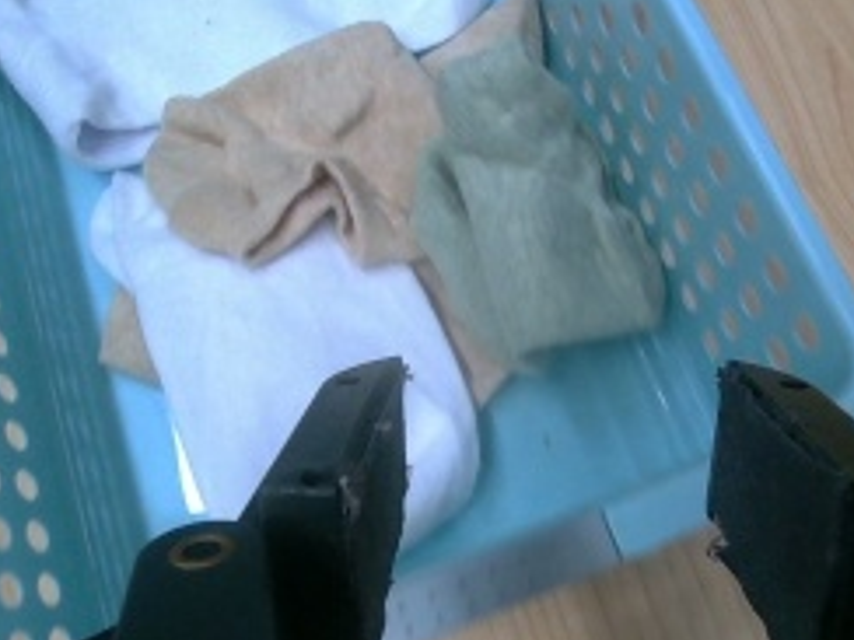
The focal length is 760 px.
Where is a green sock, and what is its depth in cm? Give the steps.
Position in the image: (533, 232)
Edges: (449, 65), (581, 340)
Span in pixels = √((581 − 449)² + (340 − 65)²) = 305 px
Physical span ≈ 7.7 cm
Distance = focal length × physical span ÷ span in pixels = 760 × 7.7 ÷ 305 = 19.2 cm
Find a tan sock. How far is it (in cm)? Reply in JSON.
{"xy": [288, 162], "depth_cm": 23.1}
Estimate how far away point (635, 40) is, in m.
0.198
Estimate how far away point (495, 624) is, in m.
0.219
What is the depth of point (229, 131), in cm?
24.2
